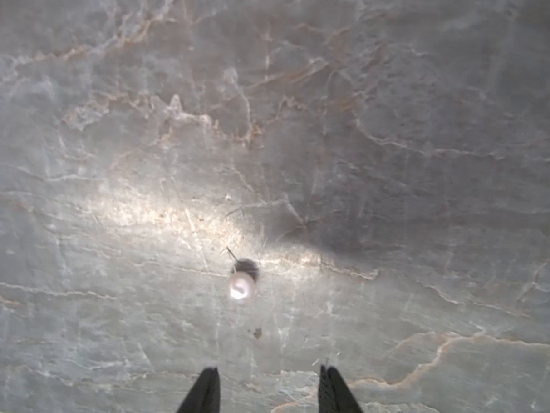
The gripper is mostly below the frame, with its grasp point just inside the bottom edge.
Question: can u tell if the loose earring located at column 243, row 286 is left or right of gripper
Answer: left

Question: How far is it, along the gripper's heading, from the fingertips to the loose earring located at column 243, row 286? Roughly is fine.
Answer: around 46 mm

